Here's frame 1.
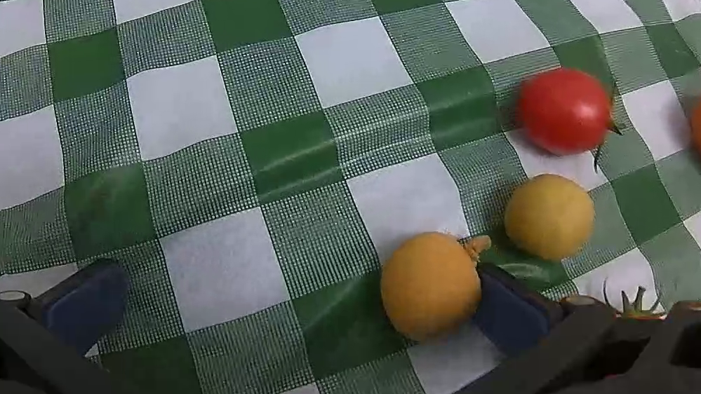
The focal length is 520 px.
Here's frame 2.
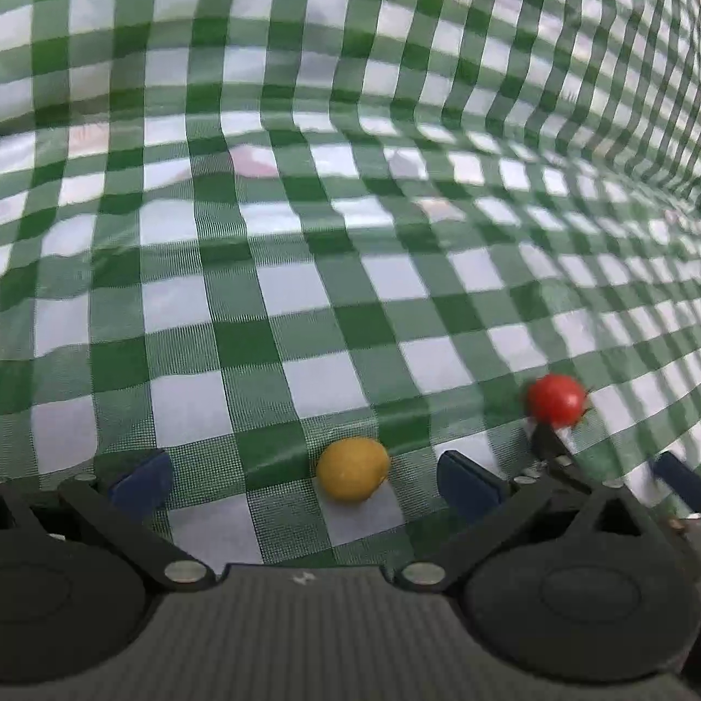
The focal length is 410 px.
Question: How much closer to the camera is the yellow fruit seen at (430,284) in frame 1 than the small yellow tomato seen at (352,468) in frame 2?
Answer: 0.021 meters.

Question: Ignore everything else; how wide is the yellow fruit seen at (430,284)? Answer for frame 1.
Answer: 0.027 meters.

